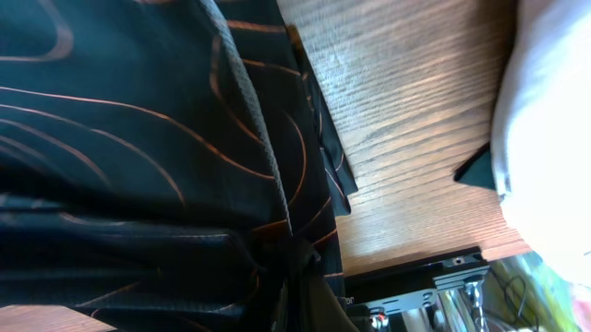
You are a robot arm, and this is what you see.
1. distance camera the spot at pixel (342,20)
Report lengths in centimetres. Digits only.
10.4
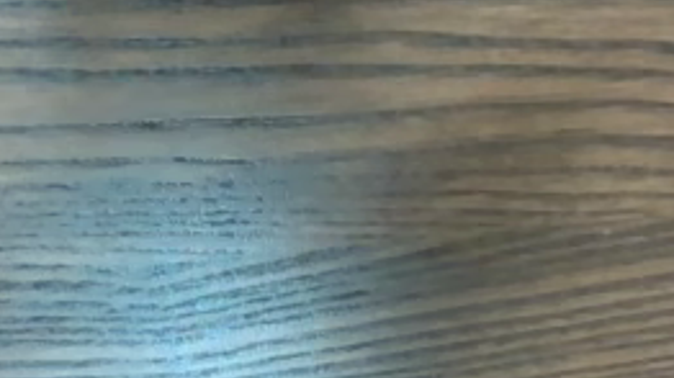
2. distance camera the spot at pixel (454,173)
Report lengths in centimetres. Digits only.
15.9
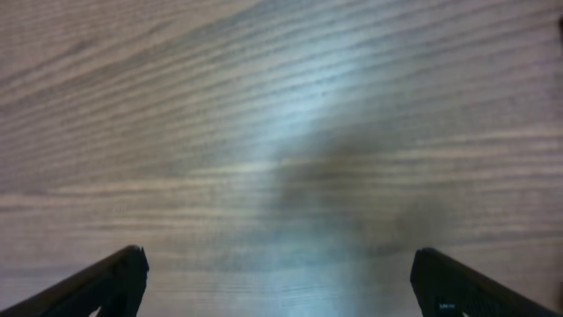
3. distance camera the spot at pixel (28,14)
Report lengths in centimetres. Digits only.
23.9
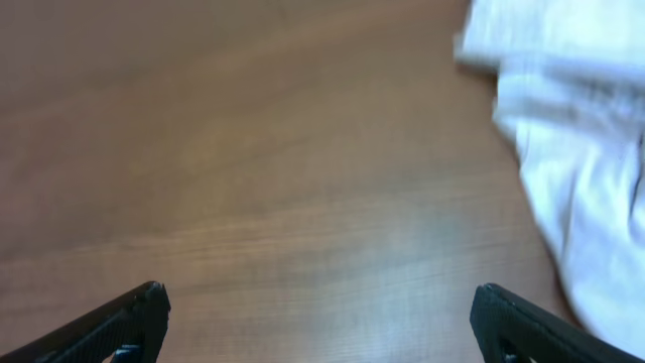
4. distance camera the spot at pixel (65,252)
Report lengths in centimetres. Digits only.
45.4
